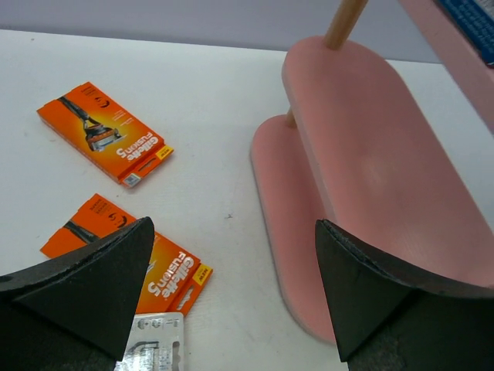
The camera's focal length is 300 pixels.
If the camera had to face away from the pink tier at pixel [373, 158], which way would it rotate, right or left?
left
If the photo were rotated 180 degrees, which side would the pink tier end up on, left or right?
left
